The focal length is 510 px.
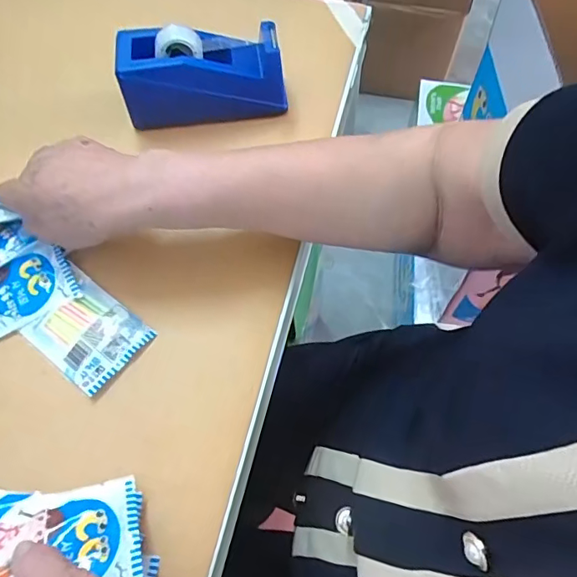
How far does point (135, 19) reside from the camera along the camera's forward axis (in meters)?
0.596

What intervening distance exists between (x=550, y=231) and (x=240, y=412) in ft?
0.765

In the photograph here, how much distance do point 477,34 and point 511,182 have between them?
1.485m

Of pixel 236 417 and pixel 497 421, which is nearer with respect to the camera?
pixel 497 421

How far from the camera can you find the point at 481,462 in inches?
8.86

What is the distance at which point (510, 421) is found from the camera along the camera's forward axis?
22.1 cm

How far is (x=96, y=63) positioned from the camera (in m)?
0.509

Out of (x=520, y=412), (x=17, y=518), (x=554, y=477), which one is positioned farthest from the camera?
(x=17, y=518)

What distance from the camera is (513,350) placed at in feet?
0.774

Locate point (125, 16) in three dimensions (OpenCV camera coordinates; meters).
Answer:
(-0.188, -0.314, 0.584)

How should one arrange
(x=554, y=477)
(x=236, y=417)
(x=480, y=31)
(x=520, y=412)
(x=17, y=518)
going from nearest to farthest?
(x=554, y=477), (x=520, y=412), (x=17, y=518), (x=236, y=417), (x=480, y=31)

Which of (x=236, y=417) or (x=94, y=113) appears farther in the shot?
(x=94, y=113)

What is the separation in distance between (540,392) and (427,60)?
4.188 ft

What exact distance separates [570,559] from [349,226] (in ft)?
0.785

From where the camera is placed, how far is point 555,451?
0.200 m

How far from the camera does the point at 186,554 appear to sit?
32.5 centimetres

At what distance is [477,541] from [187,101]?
16.35 inches

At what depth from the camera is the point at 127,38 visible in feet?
1.482

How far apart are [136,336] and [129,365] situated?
23 mm

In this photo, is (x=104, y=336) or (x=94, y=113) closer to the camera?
(x=104, y=336)

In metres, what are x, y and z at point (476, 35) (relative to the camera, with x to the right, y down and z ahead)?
(0.566, -0.763, 1.527)

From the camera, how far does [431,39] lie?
124.4cm

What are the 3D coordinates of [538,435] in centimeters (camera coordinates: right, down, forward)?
(10.2, 6.0, 20.8)
